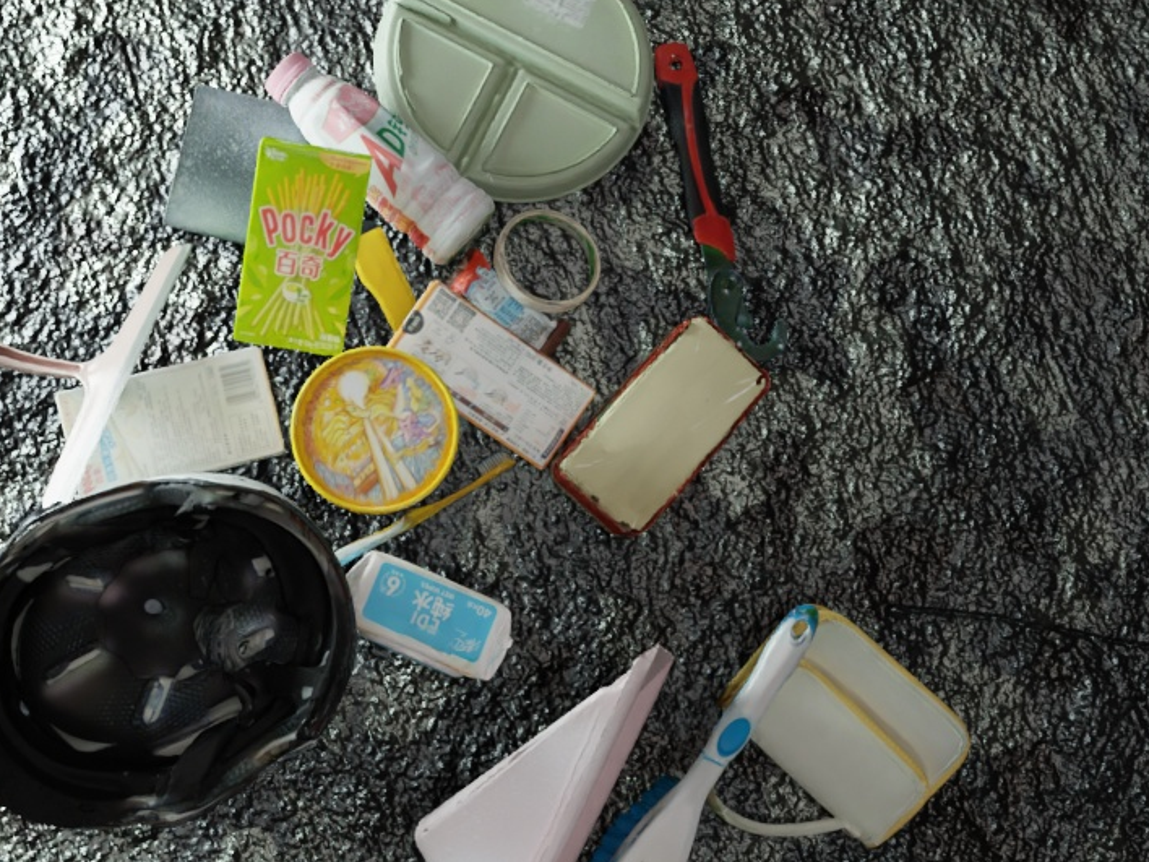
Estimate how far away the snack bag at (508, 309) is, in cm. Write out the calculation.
Edge pixels: (461, 267), (561, 343)
Actual size ≈ 9.8 cm
Apparent size = √((561 − 461)² + (343 − 267)²) = 126 px
Focal length ≈ 1490 px
Distance from the camera = focal length × actual size / apparent size = 1490 × 9.8 / 126 = 115.9 cm
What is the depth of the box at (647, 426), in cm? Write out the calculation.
Edge pixels: (734, 342), (587, 510)
Actual size ≈ 17.1 cm
Apparent size = √((734 − 587)² + (510 − 342)²) = 223 px
Distance from the camera = focal length × actual size / apparent size = 1490 × 17.1 / 223 = 114.3 cm
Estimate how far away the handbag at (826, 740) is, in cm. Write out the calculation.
Edge pixels: (861, 628), (748, 831)
Actual size ≈ 17.6 cm
Apparent size = √((861 − 748)² + (831 − 628)²) = 232 px
Distance from the camera = focal length × actual size / apparent size = 1490 × 17.6 / 232 = 113.0 cm
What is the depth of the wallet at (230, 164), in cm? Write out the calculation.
Edge pixels: (253, 96), (216, 237)
Actual size ≈ 11.5 cm
Apparent size = √((253 − 216)² + (237 − 96)²) = 146 px
Distance from the camera = focal length × actual size / apparent size = 1490 × 11.5 / 146 = 117.4 cm
